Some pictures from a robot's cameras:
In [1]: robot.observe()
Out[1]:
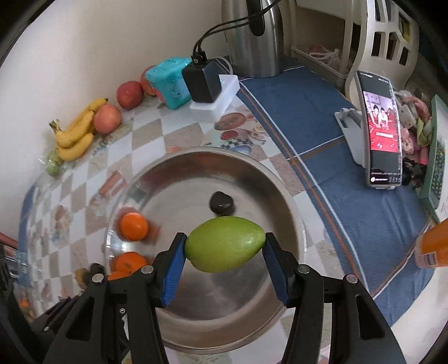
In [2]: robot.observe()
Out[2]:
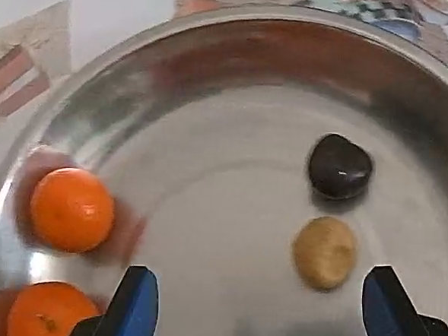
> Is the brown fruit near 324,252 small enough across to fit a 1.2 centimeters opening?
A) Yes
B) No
B
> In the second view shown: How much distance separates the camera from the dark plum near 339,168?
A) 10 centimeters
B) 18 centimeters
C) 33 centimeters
B
